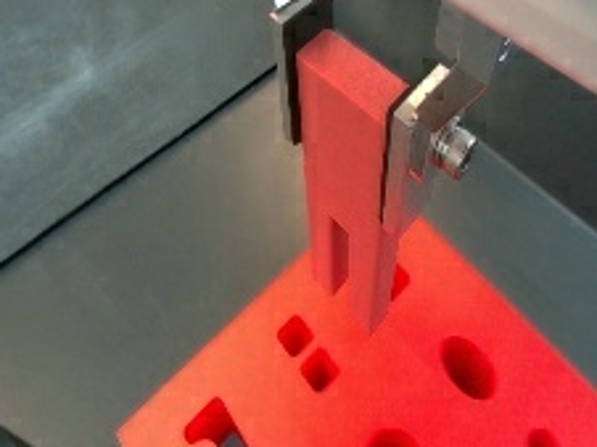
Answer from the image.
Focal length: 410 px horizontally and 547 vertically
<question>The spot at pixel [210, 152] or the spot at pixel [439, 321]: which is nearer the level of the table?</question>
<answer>The spot at pixel [210, 152].</answer>
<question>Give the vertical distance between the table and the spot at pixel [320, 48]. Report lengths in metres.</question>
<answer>0.216 meters.</answer>
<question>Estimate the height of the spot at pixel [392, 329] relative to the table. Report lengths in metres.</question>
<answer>0.050 meters.</answer>
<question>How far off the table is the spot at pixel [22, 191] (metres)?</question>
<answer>0.026 meters.</answer>
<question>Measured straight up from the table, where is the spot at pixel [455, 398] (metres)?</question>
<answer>0.050 meters.</answer>
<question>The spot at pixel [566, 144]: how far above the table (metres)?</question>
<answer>0.041 meters.</answer>
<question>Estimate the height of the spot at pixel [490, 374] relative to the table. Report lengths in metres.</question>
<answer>0.044 meters.</answer>
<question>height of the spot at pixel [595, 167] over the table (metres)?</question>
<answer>0.040 meters.</answer>
